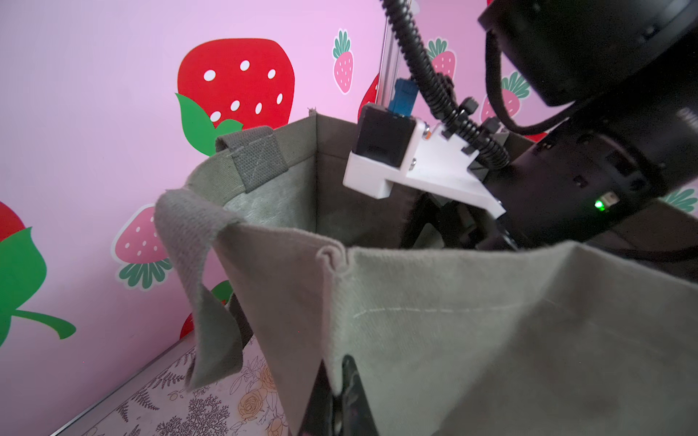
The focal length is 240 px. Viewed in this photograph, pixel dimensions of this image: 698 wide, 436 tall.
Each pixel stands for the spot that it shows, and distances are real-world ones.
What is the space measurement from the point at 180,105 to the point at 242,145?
162 millimetres

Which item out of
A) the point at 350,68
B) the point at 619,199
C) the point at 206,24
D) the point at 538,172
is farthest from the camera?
the point at 350,68

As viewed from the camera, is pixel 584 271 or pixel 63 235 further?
pixel 63 235

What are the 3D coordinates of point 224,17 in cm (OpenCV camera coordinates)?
(-12.9, -21.6, 27.1)

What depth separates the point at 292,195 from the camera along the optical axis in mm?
208

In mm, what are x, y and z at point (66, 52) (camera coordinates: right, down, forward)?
(-210, -125, 187)

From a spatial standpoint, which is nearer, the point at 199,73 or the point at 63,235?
the point at 63,235

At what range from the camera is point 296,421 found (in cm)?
12.6

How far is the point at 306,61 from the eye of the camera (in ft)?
1.281

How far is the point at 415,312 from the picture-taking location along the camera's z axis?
88 millimetres

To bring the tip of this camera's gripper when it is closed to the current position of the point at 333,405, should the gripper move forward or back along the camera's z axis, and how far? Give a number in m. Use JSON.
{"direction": "back", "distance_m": 0.025}

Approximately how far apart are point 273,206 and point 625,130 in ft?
0.643

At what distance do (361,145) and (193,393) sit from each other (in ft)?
1.097

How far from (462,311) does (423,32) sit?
0.624 m

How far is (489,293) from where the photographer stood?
3.55 inches

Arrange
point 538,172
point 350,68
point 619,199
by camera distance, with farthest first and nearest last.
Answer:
point 350,68, point 538,172, point 619,199

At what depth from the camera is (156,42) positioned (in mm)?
230

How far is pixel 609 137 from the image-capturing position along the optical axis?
102 mm

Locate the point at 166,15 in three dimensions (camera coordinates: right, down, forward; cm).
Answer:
(-16.4, -18.4, 22.9)

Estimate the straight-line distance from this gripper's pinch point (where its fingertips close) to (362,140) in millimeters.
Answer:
101

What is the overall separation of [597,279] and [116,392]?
44.8 centimetres

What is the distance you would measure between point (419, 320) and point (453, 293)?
0.015 metres

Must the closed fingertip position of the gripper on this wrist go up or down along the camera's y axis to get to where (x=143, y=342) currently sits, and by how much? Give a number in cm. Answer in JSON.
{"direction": "down", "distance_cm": 9.1}

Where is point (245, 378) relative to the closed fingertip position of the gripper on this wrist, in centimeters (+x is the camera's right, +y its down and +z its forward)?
(-12.0, 13.0, 21.2)

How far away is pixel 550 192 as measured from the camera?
11.1 cm

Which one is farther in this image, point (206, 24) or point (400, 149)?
point (206, 24)

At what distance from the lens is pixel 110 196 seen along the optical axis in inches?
9.40
